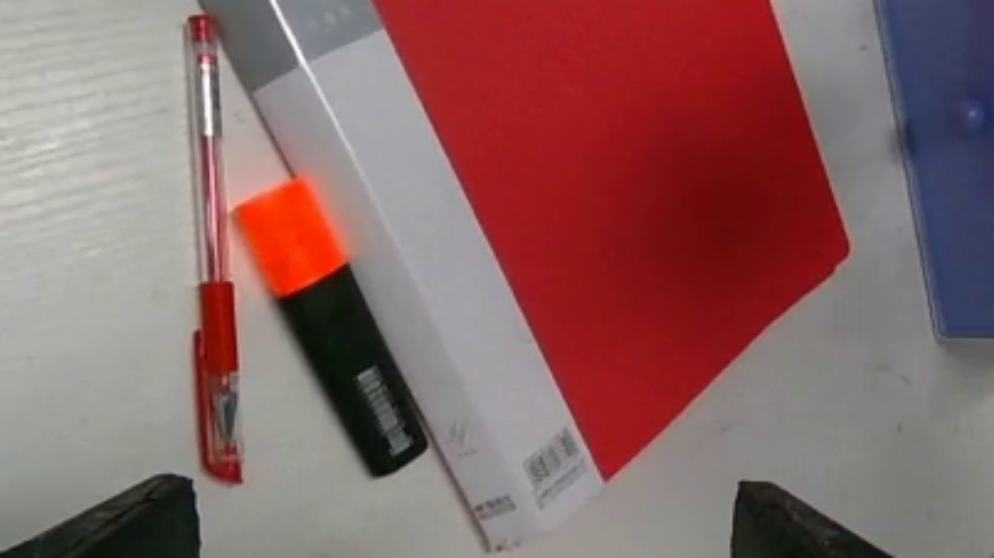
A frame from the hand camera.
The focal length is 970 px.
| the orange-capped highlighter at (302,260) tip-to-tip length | 10 cm. |
